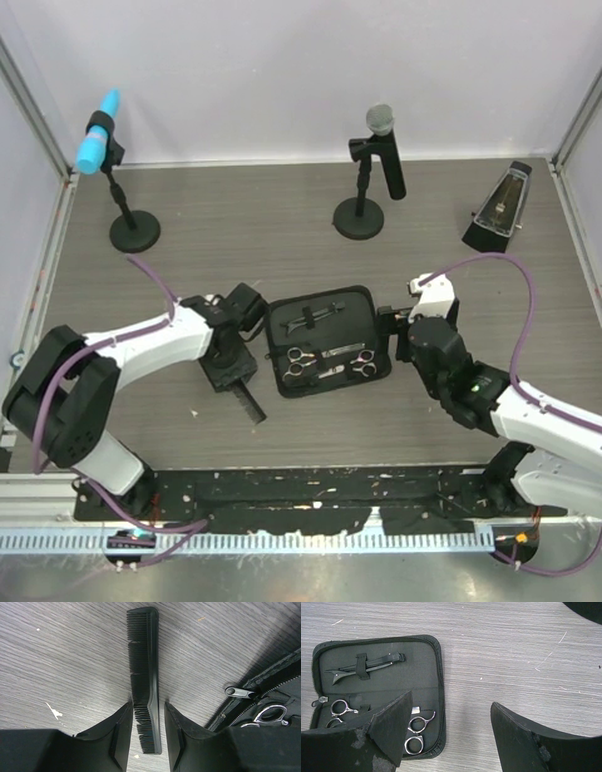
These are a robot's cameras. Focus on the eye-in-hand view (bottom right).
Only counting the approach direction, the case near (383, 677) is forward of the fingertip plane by 92 millimetres.
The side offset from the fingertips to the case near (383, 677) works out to 113 millimetres to the left.
